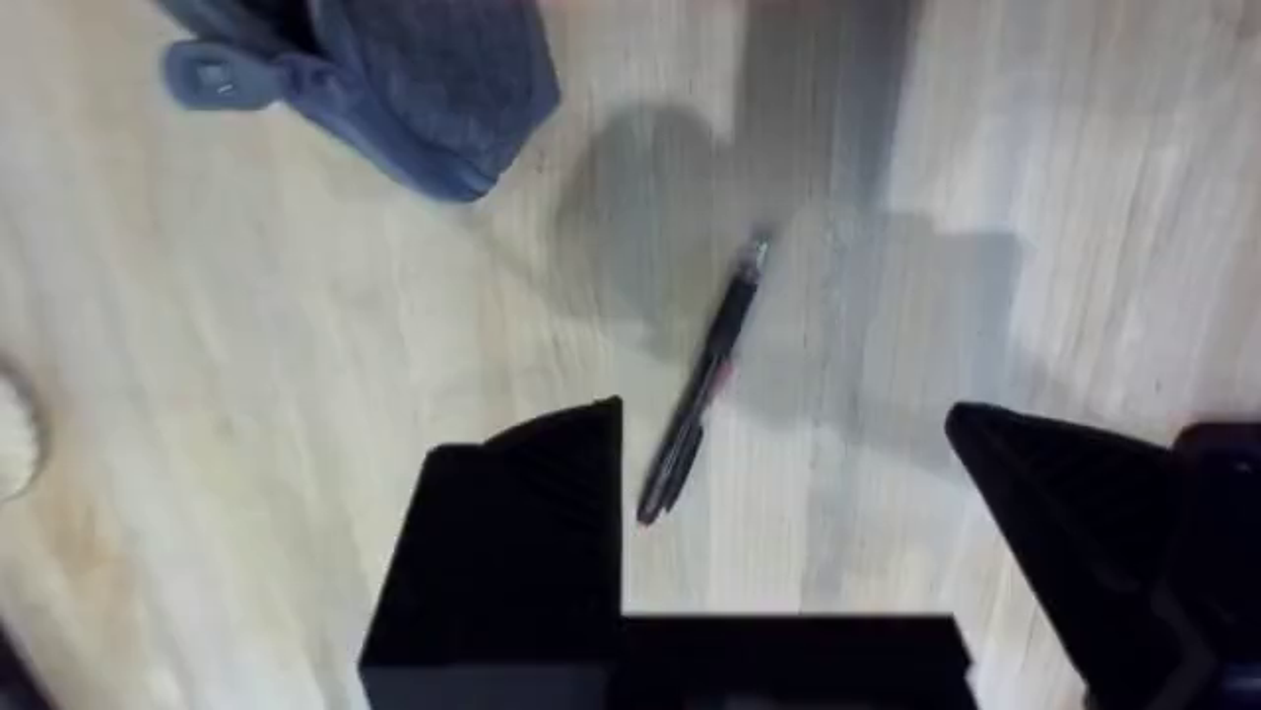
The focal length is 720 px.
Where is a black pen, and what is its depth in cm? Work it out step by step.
Position in the image: (680, 444)
Opposite edges: (648, 524), (764, 233)
Apparent span = sqrt((764 - 648)**2 + (524 - 233)**2) = 313 px
Real span ~ 14.6 cm
Depth = focal length * real span / apparent span = 720 * 14.6 / 313 = 33.6 cm
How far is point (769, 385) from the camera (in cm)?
31.5
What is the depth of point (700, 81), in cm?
26.9
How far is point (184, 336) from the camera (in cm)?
33.7
